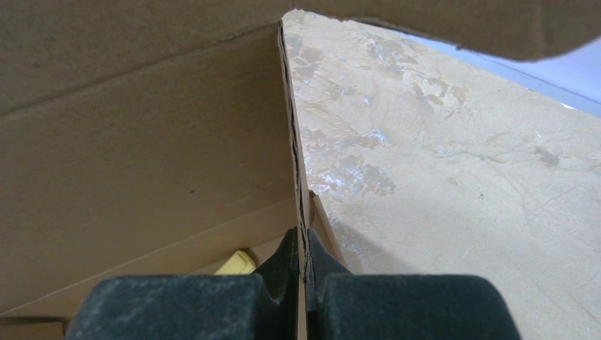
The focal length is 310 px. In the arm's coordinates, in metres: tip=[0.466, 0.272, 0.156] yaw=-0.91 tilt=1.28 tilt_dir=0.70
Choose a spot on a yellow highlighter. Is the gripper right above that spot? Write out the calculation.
Yellow highlighter: pixel (239, 265)
Going straight down, the gripper lands at: (321, 274)
Error right in the picture ≈ -0.072 m
Error up in the picture ≈ 0.007 m
Picture right, in the arm's axes = (cos(yaw), sin(yaw)) = (cos(-0.91), sin(-0.91)) = (0.614, -0.790)
Picture up, in the arm's axes = (-sin(yaw), cos(yaw)) = (0.790, 0.614)
Move = error right × picture right + error up × picture up = -0.072 × (0.614, -0.790) + 0.007 × (0.790, 0.614) = (-0.039, 0.061) m
Target = tip + move = (0.466, 0.272) + (-0.039, 0.061) = (0.427, 0.333) m
Distance to move = √((-0.039)² + 0.061²) = 0.072 m
Lined up (within 0.02 m)? 0.072 ≥ 0.02, so no
